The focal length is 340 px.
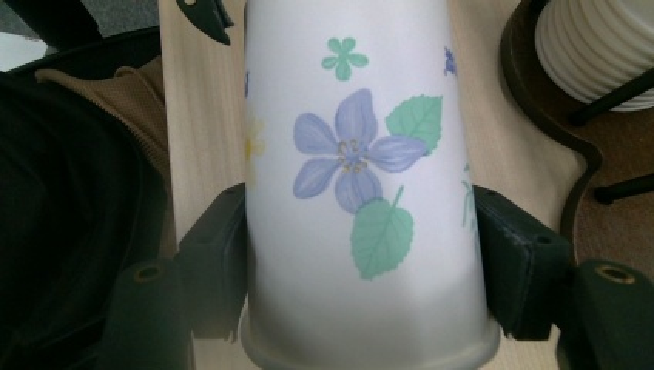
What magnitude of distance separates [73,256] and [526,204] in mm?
283

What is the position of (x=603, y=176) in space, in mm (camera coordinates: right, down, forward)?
(127, -4, 152)

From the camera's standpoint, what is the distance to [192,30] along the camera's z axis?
0.193 m

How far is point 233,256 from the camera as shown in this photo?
67 millimetres

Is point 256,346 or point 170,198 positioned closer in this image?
point 256,346

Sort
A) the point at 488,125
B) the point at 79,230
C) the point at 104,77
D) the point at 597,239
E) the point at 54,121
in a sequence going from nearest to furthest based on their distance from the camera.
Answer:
the point at 597,239 → the point at 488,125 → the point at 79,230 → the point at 54,121 → the point at 104,77

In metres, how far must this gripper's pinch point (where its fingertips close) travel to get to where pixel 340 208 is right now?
0.056

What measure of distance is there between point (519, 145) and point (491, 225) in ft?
0.388

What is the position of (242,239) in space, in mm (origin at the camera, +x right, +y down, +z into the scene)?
(-18, 12, 73)

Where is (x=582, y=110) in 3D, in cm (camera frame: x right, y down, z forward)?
(11.6, -3.4, 15.0)

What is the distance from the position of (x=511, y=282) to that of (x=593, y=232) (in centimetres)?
11.7

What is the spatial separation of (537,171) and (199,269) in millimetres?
166

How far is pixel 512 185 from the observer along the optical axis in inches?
6.45

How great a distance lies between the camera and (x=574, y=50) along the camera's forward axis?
0.143 meters

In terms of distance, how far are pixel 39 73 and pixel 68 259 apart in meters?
0.203

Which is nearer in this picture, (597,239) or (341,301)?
(341,301)

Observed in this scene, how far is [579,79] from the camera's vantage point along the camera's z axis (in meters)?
0.149

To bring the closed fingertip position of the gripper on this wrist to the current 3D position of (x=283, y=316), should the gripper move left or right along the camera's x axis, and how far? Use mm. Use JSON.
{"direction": "left", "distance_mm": 17}

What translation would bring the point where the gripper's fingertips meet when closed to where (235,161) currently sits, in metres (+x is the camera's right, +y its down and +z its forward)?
(-0.056, -0.021, 0.062)

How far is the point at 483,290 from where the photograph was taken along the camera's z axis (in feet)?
0.216

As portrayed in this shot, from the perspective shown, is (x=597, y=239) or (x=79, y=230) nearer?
(x=597, y=239)

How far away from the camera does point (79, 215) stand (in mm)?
237

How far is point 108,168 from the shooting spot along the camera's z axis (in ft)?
0.816

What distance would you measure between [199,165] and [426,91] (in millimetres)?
143

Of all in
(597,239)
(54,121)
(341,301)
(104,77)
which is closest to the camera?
(341,301)

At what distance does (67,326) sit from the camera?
0.210 metres

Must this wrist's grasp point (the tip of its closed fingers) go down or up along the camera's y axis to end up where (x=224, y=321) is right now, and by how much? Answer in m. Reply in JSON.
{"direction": "down", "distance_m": 0.018}
